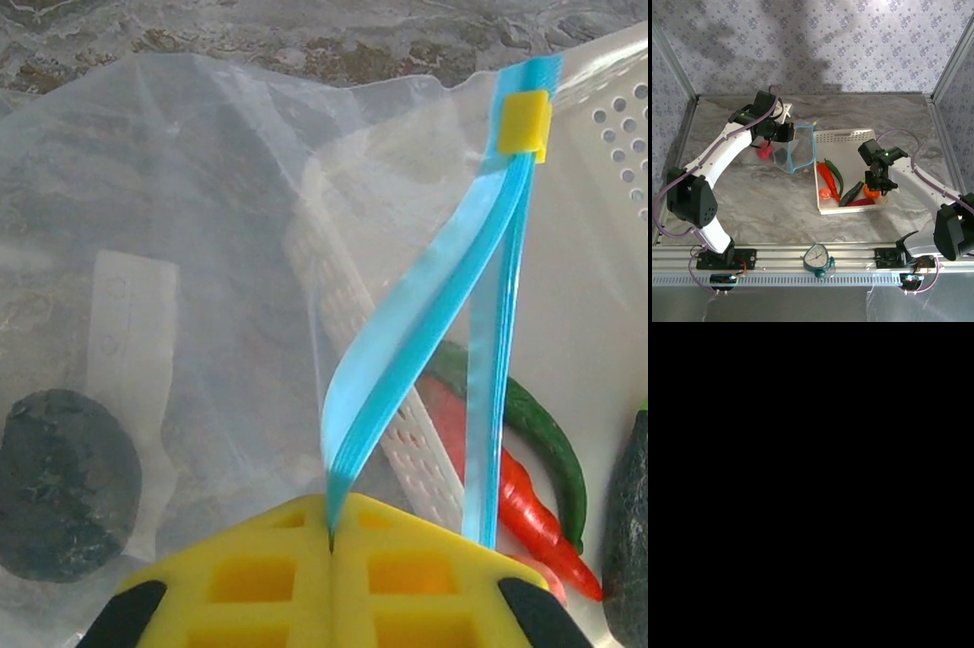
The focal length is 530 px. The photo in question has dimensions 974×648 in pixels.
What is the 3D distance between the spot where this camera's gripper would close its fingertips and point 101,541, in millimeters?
163

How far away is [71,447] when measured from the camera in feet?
0.693

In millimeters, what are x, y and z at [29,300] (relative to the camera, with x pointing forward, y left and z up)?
(248, 139, 11)

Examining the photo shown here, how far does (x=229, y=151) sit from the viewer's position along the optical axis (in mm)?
288

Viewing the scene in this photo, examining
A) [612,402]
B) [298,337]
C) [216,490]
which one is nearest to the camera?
[216,490]

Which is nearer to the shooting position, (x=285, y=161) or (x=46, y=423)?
(x=46, y=423)

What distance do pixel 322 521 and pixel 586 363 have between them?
0.322 meters

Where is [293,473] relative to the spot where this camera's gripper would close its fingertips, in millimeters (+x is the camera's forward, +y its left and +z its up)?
(186, 17, -43)

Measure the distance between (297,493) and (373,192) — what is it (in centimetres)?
17.3

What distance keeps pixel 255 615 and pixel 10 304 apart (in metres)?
0.235

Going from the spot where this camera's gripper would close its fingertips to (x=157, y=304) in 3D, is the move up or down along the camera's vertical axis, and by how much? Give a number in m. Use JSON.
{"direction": "up", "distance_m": 0.045}

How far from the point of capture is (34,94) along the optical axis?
0.849 feet

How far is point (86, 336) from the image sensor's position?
0.832 feet

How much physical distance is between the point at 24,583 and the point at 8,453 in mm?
72

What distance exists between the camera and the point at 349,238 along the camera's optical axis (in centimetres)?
29.9

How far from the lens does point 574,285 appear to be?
0.353 metres

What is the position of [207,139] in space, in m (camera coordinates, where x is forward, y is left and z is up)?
(0.285, 0.063, 0.099)

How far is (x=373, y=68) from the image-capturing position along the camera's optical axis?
324 millimetres

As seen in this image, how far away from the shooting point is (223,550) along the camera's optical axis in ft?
0.235

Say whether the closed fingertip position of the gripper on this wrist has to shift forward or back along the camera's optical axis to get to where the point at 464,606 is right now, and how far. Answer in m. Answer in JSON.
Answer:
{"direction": "back", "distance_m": 0.034}

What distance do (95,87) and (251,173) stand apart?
9.0cm

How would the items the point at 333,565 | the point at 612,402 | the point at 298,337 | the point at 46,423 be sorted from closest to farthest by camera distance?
the point at 333,565, the point at 46,423, the point at 298,337, the point at 612,402

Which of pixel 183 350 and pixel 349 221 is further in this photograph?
pixel 349 221

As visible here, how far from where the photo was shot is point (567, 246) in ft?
1.165

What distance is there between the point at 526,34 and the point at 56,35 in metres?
0.301

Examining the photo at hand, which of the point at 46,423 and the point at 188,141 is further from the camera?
the point at 188,141

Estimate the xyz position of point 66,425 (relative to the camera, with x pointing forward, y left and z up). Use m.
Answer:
(0.213, 0.105, -0.041)
